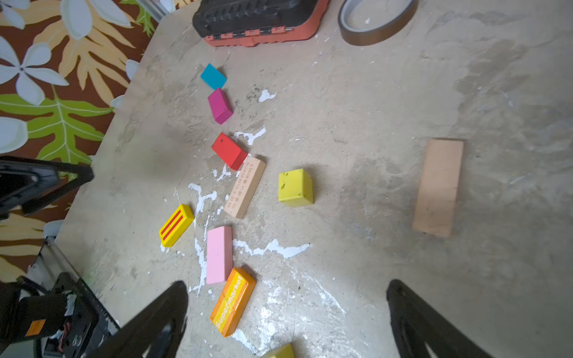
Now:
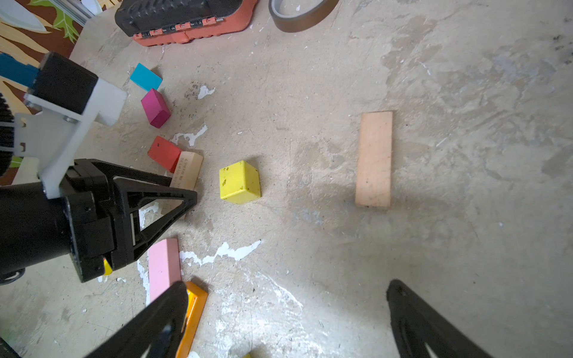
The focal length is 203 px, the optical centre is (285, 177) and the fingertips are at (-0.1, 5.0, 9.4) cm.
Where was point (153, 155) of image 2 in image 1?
[216, 149]
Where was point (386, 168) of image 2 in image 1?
[450, 199]
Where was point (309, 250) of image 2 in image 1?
[357, 262]
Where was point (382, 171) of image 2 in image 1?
[446, 201]
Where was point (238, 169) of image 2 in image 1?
[297, 176]
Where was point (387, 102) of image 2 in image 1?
[457, 129]
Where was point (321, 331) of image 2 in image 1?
[363, 340]
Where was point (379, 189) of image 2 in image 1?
[441, 219]
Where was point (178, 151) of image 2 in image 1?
[238, 149]
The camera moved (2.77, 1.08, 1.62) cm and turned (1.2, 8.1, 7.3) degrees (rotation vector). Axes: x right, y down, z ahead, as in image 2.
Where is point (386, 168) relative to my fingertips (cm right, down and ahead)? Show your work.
Match in image 1: (450, 199)
Lens distortion: small
Without the rotation = (450, 199) rotated by (-1.2, -8.1, -7.3) degrees = (409, 184)
Disparity in x = 409 − 386 = 23 px
Pixels from centre = 409 − 285 = 124 px
Depth = (focal length × move right − pixels from centre × move ahead) ÷ disparity = (203 × 2.77 − 124 × 1.62) ÷ 23 = (562.31 − 200.88) ÷ 23 = 361.43 ÷ 23 = 15.7 cm
Right of the camera = (x − centre x) × depth ÷ focal length = (386 − 285) × 15.7 ÷ 203 = 7.8 cm
Down from the camera = (y − centre y) × depth ÷ focal length = (168 − 177) × 15.7 ÷ 203 = -0.7 cm
From the fingertips = (right, down, depth) − fingertips = (7.8, -0.7, 15.7) − (-0.1, 5.0, 9.4) = (7.9, -5.7, 6.3) cm
Is that point where the fingertips would close? no
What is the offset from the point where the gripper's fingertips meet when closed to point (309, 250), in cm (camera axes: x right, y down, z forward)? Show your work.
Match in image 1: (357, 262)
Lens distortion: small
Without the rotation = (357, 262) rotated by (-1.2, -8.1, -7.3) degrees = (337, 256)
Disparity in x = 337 − 309 = 28 px
Pixels from centre = 337 − 285 = 52 px
Depth = (focal length × move right − pixels from centre × move ahead) ÷ disparity = (203 × 2.77 − 52 × 1.62) ÷ 28 = (562.31 − 84.24) ÷ 28 = 478.07 ÷ 28 = 17.1 cm
Right of the camera ≈ 2.0 cm
Down from the camera ≈ 5.7 cm
From the fingertips = (right, down, depth) − fingertips = (2.0, 5.7, 17.1) − (-0.1, 5.0, 9.4) = (2.1, 0.7, 7.7) cm
Is that point where the fingertips would close? no
